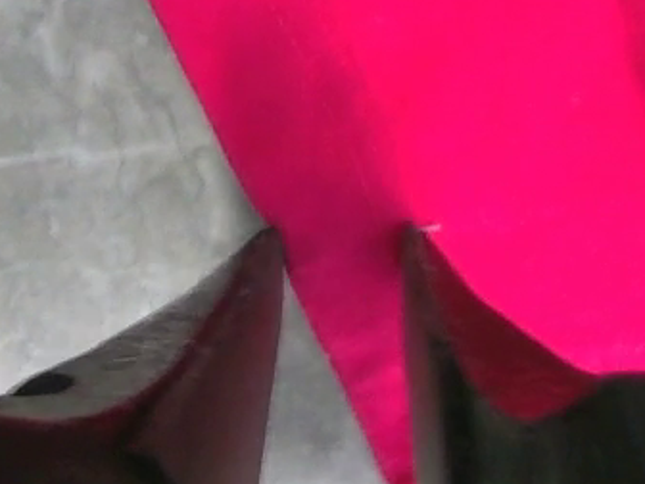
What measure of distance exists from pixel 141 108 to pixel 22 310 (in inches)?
2.03

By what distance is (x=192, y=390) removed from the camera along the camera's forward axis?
79mm

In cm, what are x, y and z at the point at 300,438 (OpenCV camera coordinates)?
(-0.5, 4.4, 17.6)

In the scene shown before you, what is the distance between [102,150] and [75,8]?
0.088ft

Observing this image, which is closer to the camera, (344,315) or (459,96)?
(459,96)

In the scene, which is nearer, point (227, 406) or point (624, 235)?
point (227, 406)

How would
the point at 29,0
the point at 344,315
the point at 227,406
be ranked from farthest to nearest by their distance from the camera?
the point at 344,315 → the point at 29,0 → the point at 227,406

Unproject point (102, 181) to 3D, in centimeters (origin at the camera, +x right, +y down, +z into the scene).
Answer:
(-4.2, -1.2, 14.7)

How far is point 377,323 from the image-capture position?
16.0 centimetres

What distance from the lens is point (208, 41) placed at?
0.132 meters

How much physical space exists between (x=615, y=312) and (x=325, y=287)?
2.37 inches

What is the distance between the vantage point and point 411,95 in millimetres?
135

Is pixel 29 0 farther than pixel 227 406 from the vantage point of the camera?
Yes

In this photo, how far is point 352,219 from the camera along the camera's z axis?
148 mm

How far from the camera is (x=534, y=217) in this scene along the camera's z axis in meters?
0.146

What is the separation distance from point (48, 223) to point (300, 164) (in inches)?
2.00

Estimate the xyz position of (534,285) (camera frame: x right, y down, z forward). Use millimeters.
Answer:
(43, 9, 153)

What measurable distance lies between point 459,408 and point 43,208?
109 millimetres

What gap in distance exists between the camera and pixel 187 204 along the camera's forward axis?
0.149 m

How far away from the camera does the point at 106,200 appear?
148 millimetres

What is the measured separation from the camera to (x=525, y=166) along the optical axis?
0.141 metres

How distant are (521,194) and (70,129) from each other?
86mm

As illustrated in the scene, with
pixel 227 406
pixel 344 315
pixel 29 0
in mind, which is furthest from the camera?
pixel 344 315
